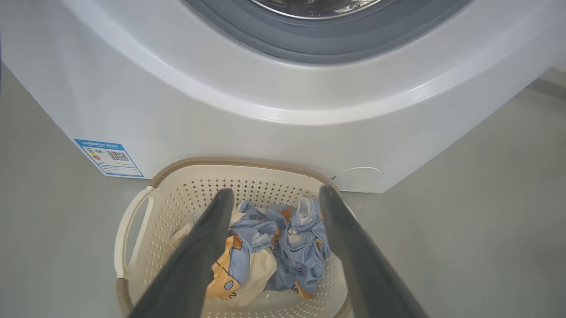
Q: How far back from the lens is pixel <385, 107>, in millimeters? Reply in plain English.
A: The range from the camera to pixel <385, 107> is 276 mm.
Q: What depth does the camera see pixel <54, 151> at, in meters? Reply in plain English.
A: Seen from the camera, pixel <54, 151> lies at a depth of 0.40 m.
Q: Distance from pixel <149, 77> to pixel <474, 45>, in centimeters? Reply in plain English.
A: The straight-line distance between pixel <474, 45> and pixel <149, 77> is 34 cm.
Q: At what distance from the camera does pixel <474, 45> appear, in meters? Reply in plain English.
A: Pixel <474, 45> lies at roughly 0.22 m from the camera.
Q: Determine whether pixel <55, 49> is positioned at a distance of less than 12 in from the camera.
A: Yep
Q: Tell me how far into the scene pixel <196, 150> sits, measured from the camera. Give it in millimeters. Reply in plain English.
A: From the viewpoint of this photo, pixel <196, 150> is 324 mm away.
